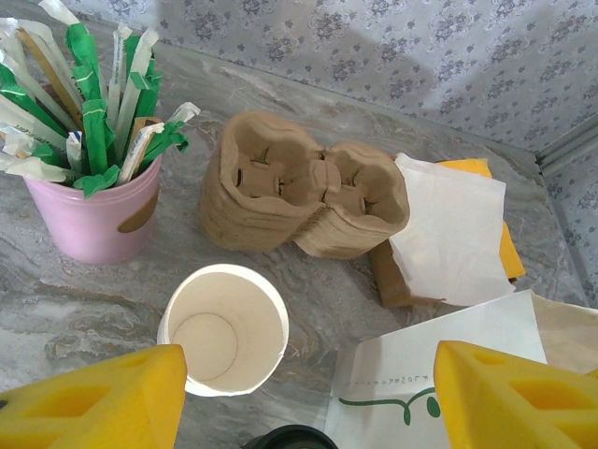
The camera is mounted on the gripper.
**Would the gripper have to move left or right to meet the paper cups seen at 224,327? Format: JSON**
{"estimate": "left"}

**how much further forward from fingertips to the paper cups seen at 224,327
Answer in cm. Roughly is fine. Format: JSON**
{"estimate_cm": 21}

